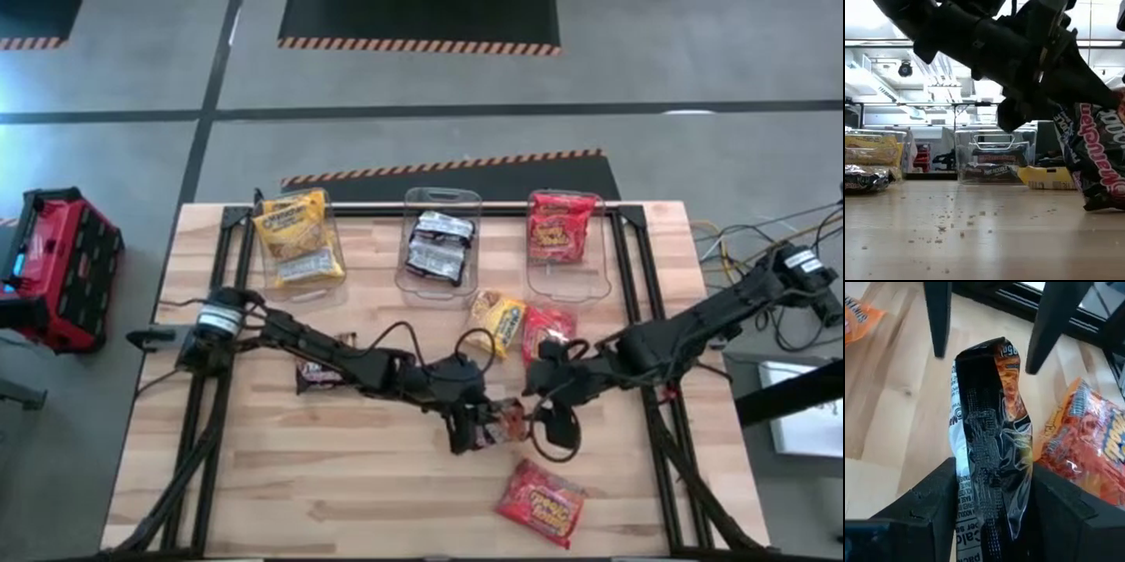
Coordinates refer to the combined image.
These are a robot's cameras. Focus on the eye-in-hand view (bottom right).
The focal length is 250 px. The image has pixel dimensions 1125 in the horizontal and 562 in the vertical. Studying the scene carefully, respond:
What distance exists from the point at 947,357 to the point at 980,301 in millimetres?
145

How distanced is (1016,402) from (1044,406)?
201 millimetres

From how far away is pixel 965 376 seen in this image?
0.334ft

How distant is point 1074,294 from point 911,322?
223mm

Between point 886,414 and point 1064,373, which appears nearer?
point 886,414

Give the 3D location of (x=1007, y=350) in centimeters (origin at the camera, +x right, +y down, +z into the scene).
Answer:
(0.9, -3.0, 10.8)

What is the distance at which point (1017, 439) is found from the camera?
0.092 meters

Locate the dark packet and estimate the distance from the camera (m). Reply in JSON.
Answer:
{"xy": [987, 507], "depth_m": 0.082}

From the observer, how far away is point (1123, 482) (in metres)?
0.220

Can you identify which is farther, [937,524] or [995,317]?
[995,317]

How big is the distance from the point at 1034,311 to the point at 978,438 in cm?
35.3

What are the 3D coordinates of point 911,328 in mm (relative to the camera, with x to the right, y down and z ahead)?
(-83, -106, 280)

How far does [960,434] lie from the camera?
0.093 meters

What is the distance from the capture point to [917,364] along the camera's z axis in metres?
0.250

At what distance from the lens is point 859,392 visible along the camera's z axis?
20.6cm

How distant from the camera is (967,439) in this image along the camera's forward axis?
0.091 m

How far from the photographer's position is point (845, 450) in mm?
174

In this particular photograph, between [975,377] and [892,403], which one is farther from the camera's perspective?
[892,403]
